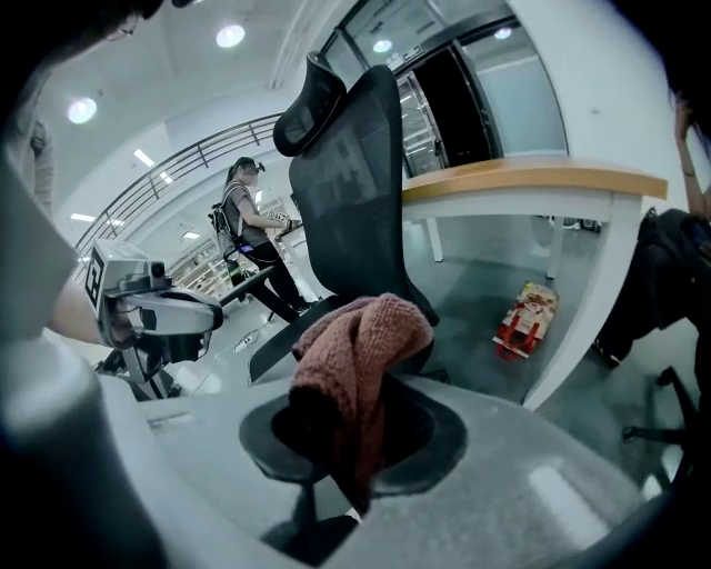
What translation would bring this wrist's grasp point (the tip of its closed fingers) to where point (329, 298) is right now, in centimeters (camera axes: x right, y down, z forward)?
(-10.8, -1.1, 59.2)

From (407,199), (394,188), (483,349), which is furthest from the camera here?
(483,349)

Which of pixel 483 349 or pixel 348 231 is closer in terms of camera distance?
pixel 348 231

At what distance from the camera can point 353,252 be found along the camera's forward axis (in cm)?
42.2

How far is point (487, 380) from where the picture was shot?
1.824ft

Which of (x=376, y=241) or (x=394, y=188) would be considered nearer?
(x=394, y=188)

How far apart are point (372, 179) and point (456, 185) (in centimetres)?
15.4

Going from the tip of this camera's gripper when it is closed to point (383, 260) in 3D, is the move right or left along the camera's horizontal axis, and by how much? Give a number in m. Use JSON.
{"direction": "right", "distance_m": 0.064}

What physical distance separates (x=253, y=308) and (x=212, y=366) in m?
1.075

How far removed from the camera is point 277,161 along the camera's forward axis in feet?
10.134

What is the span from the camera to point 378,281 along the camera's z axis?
39.4 centimetres

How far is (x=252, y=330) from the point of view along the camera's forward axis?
178.8 cm

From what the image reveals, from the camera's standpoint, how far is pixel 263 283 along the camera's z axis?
1.884ft

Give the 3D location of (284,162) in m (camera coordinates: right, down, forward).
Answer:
(-1.758, -3.072, 3.380)

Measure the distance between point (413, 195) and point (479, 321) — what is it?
83.5 cm

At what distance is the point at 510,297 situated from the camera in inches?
31.53

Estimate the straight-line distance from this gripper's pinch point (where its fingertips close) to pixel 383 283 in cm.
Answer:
29.2

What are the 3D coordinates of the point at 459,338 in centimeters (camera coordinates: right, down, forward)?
(52.9, 25.9, 77.6)

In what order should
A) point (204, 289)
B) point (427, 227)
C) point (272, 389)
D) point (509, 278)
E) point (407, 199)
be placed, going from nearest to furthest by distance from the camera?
point (272, 389)
point (407, 199)
point (509, 278)
point (427, 227)
point (204, 289)

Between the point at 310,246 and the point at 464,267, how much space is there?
1191 mm

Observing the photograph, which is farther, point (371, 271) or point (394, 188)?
point (371, 271)

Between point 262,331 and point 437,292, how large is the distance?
1.733 metres

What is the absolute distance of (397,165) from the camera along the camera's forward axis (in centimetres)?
24.0

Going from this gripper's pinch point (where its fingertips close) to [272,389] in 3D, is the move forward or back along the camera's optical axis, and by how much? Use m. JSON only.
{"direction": "back", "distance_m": 0.038}

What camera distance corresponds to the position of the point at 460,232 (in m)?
1.697

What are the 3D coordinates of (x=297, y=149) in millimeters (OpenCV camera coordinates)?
(-185, -430, 419)

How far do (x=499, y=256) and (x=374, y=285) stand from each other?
1343 millimetres
